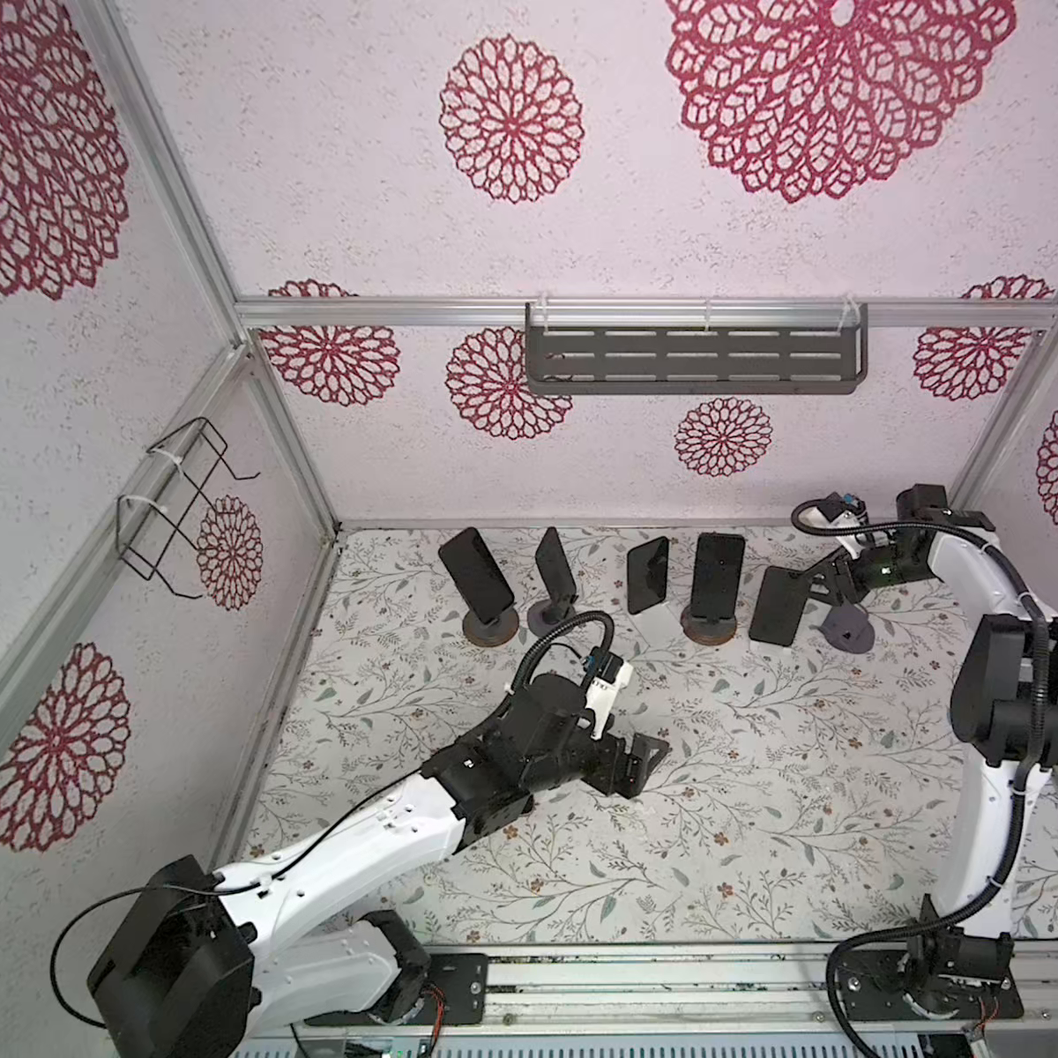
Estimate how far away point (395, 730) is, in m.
0.966
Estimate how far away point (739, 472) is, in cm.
121.4
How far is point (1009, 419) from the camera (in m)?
1.075
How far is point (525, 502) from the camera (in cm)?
125.2
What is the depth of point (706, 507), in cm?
127.6
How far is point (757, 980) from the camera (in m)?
0.773
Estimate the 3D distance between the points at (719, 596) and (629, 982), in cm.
53.6
